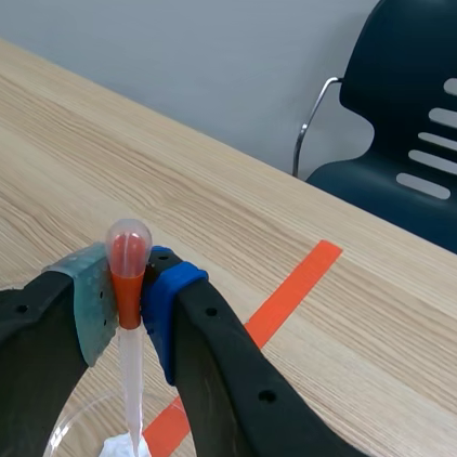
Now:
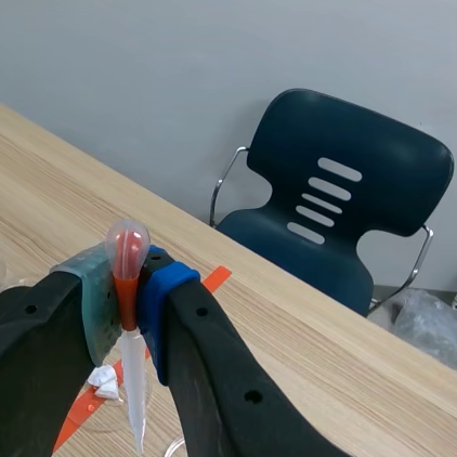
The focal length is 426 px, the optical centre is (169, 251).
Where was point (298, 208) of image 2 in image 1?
[412, 153]
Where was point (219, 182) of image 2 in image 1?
[303, 128]
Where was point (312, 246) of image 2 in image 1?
[432, 202]
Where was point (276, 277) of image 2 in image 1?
[417, 255]
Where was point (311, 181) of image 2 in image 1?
[433, 114]
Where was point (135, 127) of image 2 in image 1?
[192, 68]
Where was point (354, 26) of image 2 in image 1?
out of view
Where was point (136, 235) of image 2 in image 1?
moved
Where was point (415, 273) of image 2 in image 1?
out of view
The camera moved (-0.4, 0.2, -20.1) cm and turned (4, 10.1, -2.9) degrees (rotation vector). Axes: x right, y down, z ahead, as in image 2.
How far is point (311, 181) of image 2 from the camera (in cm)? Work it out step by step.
Same point in image 1: (433, 114)
Lens distortion: too large to triangulate
Depth ≈ 106.7 cm
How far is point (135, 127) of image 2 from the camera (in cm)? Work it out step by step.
Same point in image 1: (192, 68)
Lens distortion: small
Corrected for the turn = (192, 68) rotated by (-4, -10.1, 2.9) degrees = (125, 101)
Parallax in y = 101 - 127 = -26 px
Pixels from centre = 101 - 251 = -150 px
Depth = (focal length · move down - pixels from centre · move ahead) / parallax = (426 · 0.2 - (-150) · (-20.1)) / (-26) = (85.2 - 3015) / (-26) = -2929.8 / (-26) = 112.7 cm
